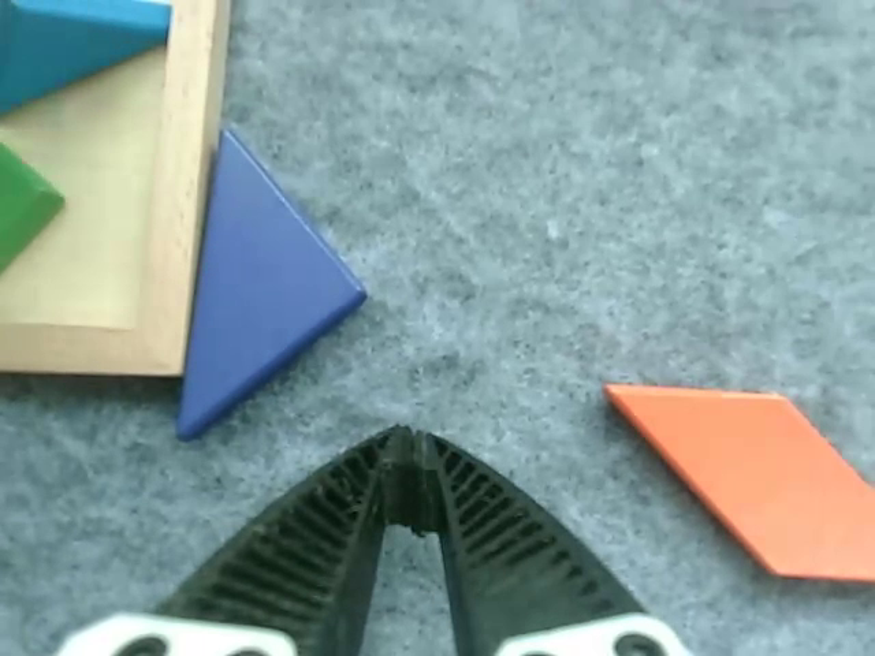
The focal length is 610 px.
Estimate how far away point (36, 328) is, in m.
0.125
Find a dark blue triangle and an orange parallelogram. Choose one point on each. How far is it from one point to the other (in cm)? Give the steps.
Dark blue triangle: at (253, 293), depth ~ 12.6 cm
Orange parallelogram: at (759, 472), depth ~ 12.4 cm
Difference in the image plane ~ 10.8 cm
Depth difference = 12.6 - 12.4 = 0.2 cm
Straight-line distance = sqrt(difference in the image plane**2 + depth difference**2) = sqrt(10.8**2 + 0.2**2) = 10.8 cm
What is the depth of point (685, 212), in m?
0.140
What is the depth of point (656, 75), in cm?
14.5
